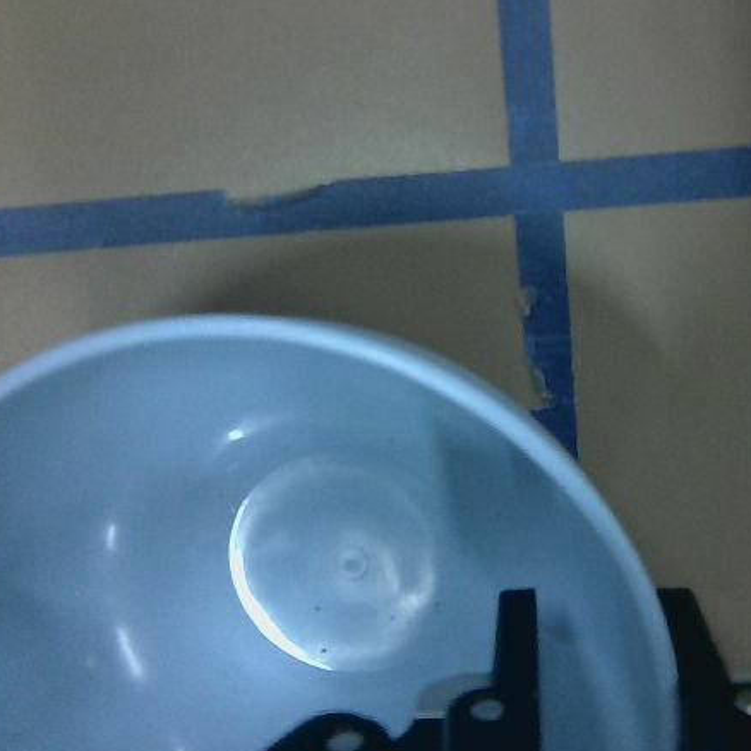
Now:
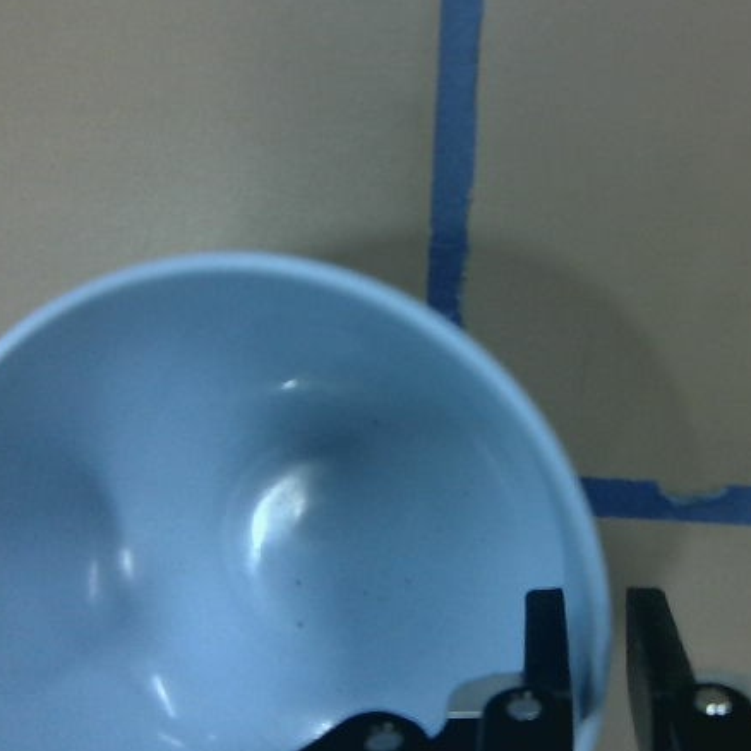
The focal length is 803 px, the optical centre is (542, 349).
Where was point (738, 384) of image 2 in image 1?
out of view
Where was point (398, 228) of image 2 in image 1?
out of view
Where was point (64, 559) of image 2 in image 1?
out of view
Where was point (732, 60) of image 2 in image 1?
out of view
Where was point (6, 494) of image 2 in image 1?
out of view
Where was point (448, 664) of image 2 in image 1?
out of view
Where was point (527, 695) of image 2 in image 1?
on the gripper
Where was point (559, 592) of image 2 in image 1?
on the gripper
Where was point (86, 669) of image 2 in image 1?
out of view
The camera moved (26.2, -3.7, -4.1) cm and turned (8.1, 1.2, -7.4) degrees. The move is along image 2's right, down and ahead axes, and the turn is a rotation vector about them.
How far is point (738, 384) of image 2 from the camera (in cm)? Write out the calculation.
In image 1: out of view, so can't triangulate
Estimated depth ≈ 19.2 cm
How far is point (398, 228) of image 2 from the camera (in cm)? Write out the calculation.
In image 1: out of view, so can't triangulate
Estimated depth ≈ 19.0 cm
